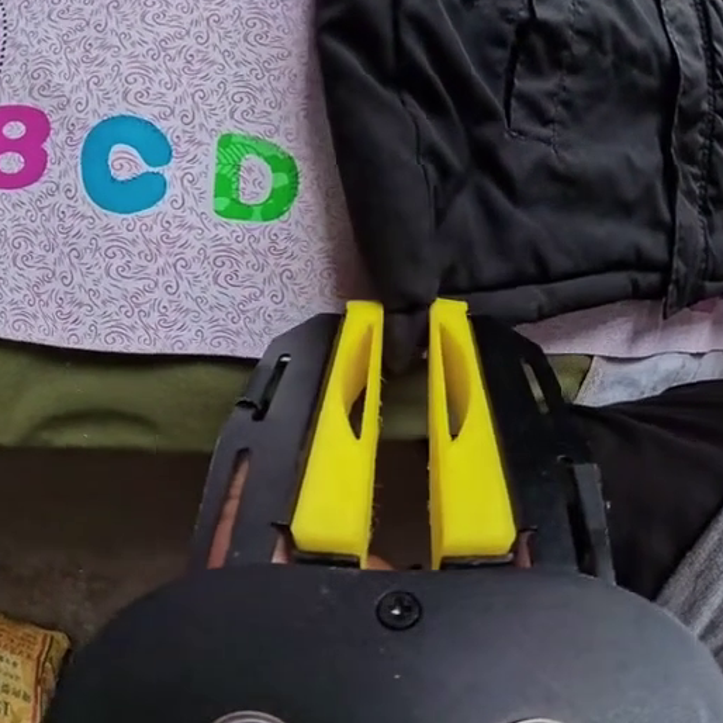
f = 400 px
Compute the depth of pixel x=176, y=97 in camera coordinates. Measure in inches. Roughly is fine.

Roughly 5 inches

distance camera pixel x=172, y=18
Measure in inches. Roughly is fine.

Roughly 4 inches

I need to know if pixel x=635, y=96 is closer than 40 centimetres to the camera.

Yes

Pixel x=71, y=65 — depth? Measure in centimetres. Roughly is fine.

Roughly 11 centimetres

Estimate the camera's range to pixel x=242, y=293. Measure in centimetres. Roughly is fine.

Roughly 16 centimetres

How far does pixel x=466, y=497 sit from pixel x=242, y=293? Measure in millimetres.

Roughly 129 millimetres

